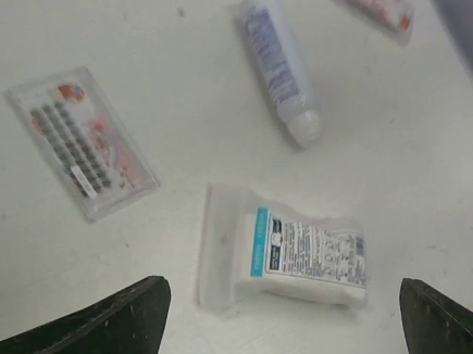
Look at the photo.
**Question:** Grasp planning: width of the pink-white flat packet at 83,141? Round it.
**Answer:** roughly 7 cm

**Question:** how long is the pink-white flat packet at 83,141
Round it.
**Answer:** roughly 12 cm

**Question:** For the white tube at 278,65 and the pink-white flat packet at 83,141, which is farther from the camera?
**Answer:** the white tube

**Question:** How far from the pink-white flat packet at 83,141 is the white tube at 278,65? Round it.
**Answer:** roughly 19 cm

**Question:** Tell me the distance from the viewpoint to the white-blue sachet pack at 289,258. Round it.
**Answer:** roughly 37 cm

